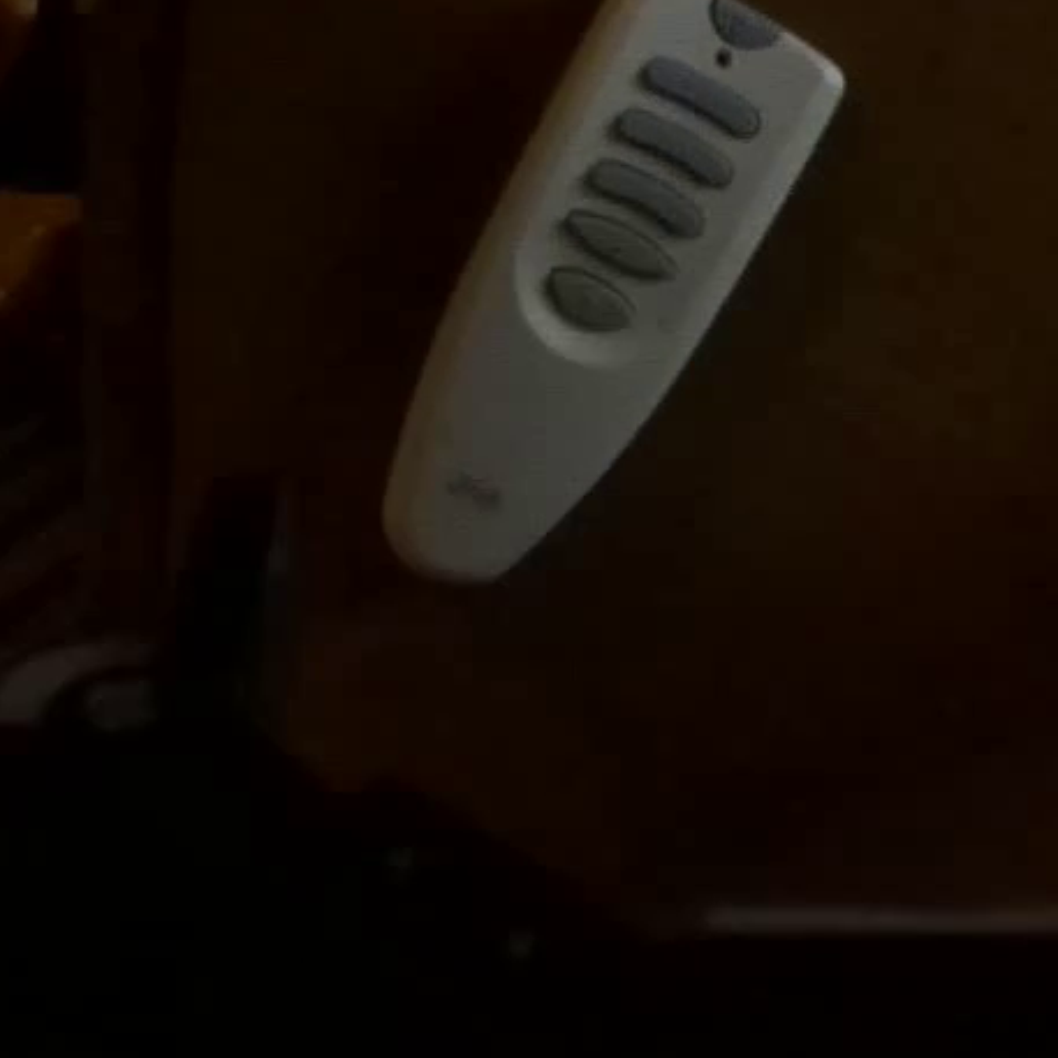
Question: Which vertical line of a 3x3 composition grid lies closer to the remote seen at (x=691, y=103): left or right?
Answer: right

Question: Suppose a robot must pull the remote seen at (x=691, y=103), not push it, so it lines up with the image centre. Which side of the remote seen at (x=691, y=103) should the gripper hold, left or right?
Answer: left

